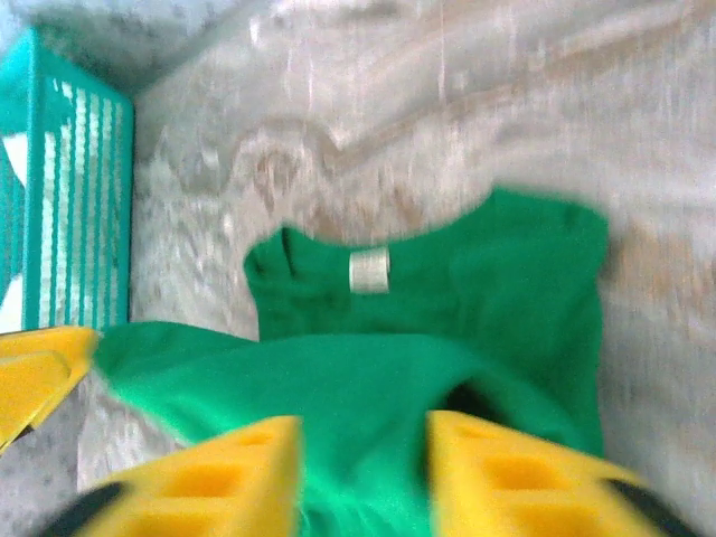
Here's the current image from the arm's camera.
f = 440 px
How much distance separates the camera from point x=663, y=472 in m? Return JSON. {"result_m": 0.169}
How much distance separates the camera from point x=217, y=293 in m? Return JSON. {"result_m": 0.376}
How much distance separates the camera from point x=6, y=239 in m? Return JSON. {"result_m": 0.567}
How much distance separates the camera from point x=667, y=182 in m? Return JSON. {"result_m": 0.170}
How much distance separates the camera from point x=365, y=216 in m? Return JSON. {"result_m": 0.271}
